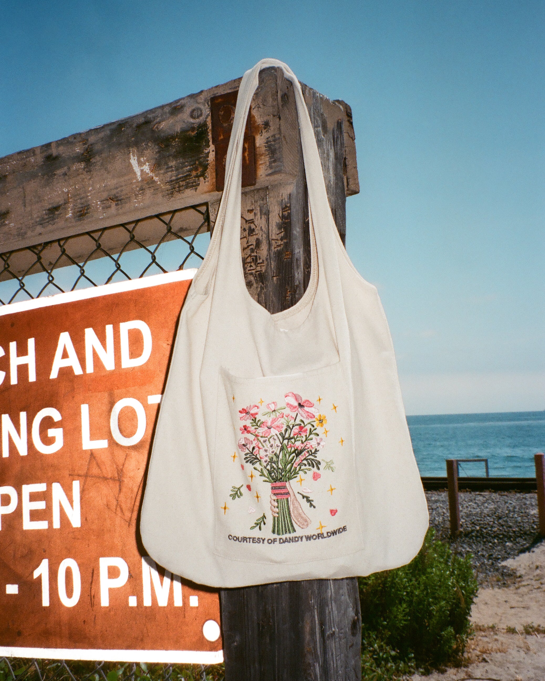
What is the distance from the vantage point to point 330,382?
0.83 m

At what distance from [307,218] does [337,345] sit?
0.96 feet

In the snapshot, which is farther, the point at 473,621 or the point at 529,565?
the point at 529,565

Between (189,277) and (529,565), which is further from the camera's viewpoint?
(529,565)

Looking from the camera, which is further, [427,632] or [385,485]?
[427,632]

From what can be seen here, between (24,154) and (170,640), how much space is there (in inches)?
47.6

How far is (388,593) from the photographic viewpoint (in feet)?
15.1

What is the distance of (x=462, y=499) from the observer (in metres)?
10.3

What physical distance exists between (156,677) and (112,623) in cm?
285

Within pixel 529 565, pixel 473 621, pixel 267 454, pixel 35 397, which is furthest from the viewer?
pixel 529 565

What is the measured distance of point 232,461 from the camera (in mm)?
842

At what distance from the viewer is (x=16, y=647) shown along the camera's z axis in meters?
1.14

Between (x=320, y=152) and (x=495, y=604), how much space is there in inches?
272

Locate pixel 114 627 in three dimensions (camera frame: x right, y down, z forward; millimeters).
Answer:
(-348, 631, 1049)

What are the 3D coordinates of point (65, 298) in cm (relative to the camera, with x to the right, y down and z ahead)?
(-52, -11, 119)

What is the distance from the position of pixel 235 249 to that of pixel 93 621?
88 centimetres

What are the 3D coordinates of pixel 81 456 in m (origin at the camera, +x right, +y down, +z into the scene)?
(-0.44, 0.27, 1.12)

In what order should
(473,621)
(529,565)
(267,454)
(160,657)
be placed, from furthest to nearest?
(529,565), (473,621), (160,657), (267,454)

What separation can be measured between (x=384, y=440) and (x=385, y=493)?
3.5 inches

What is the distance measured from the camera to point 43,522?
1.14 m

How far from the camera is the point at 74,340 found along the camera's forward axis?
1.16 metres

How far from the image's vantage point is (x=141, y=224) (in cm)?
119

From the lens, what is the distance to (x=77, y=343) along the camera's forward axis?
1.15 m
